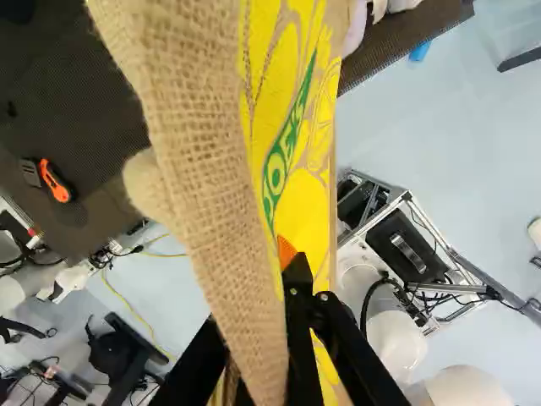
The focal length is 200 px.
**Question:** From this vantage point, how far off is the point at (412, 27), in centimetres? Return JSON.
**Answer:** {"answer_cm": 35.2}

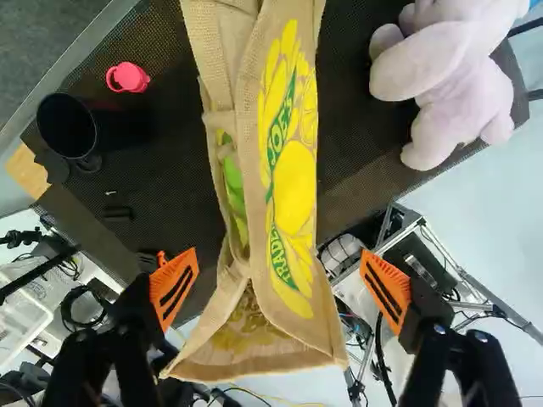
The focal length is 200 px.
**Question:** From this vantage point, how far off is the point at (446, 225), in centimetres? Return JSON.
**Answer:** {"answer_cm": 119.4}

